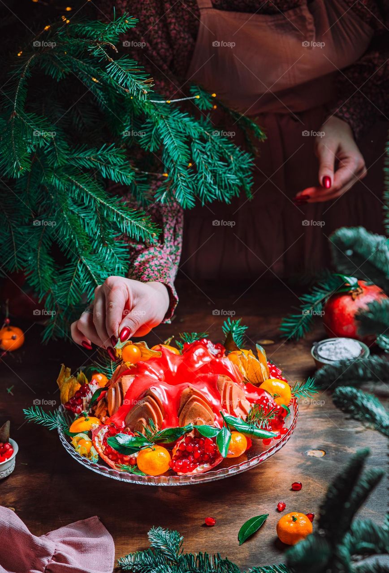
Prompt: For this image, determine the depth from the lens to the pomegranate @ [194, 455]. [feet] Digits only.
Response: 3.4

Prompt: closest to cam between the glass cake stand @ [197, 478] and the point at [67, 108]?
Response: glass cake stand @ [197, 478]

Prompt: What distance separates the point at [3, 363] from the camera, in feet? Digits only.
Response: 4.6

